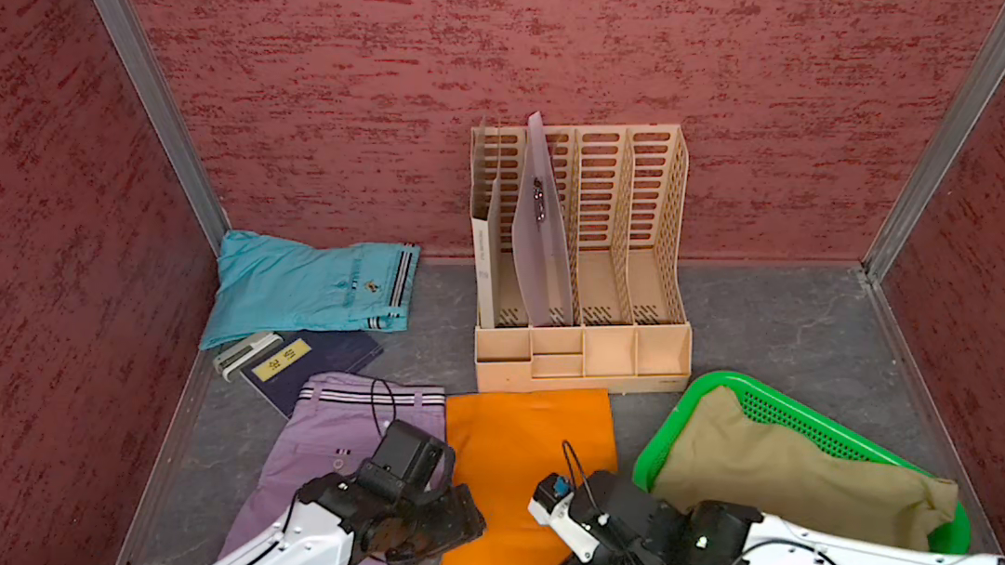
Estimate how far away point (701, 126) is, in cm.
104.4
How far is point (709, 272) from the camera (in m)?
1.230
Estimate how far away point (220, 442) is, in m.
1.003
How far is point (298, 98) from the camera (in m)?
1.009
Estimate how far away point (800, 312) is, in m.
1.169
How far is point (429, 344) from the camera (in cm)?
111.8
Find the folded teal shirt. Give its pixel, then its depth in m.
(267, 285), 1.155 m
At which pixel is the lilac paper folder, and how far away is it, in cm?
(543, 269), 120.1 cm
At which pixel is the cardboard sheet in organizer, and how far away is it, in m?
(484, 230), 0.864 m
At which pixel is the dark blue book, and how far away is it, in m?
(281, 378), 1.050 m
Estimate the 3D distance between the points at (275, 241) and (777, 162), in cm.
88.2
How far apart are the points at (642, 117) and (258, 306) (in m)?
0.695
